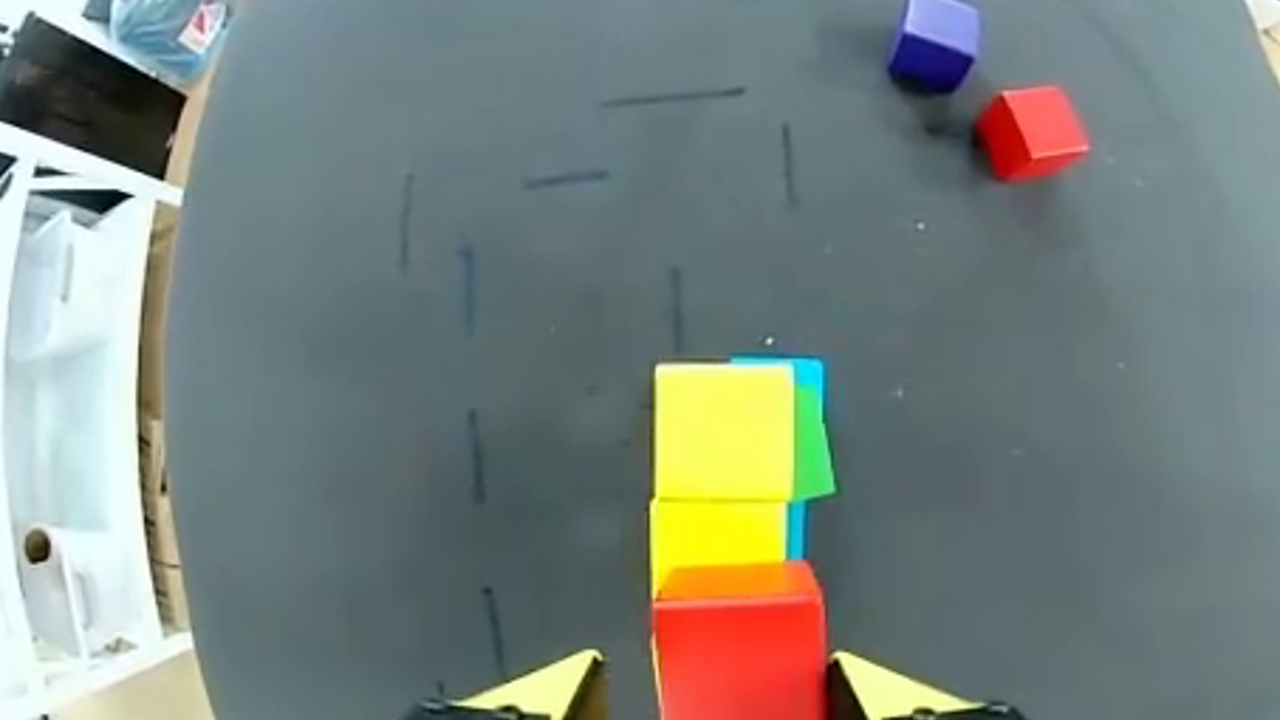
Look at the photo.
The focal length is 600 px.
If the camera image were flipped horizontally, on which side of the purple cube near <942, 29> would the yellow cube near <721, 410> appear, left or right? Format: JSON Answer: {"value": "right"}
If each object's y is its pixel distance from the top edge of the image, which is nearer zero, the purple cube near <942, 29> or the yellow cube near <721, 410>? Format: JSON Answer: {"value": "the purple cube"}
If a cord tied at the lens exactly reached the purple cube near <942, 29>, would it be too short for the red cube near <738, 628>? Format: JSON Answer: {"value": "no"}
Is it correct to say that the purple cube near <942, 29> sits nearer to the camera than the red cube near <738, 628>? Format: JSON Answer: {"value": "no"}
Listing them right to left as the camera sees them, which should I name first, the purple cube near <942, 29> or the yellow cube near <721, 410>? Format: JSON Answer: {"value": "the purple cube"}
